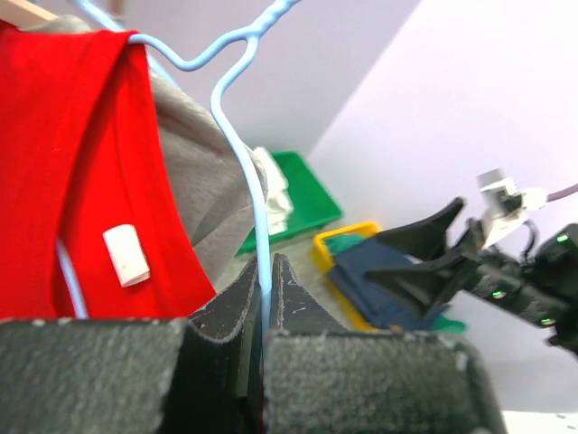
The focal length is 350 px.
Tell me which of the spot at (335, 92) and the spot at (524, 93) sits nearer to the lens.
A: the spot at (524, 93)
B: the spot at (335, 92)
A
Work out which of the spot at (388, 225) and the spot at (300, 76) is closer to the camera.
A: the spot at (388, 225)
B: the spot at (300, 76)
B
How much distance separates the camera from the spot at (356, 200)?
A: 41.2 inches
B: 26.8 inches
C: 17.4 inches
A
Work out how far the spot at (527, 386) is from the camera's viewpoint.
A: 31.0 inches
B: 60.6 inches
A
Is the spot at (330, 226) less than 52 inches away from where the picture was taken?
A: Yes
B: No
A
If you measured straight from the spot at (527, 386) to the spot at (300, 76) with a ruler, what would you get?
A: 72.8 inches
B: 34.6 inches
B
How far is it from the spot at (388, 225) over to the spot at (356, 200)?
A: 2.4 inches
B: 4.9 inches
B
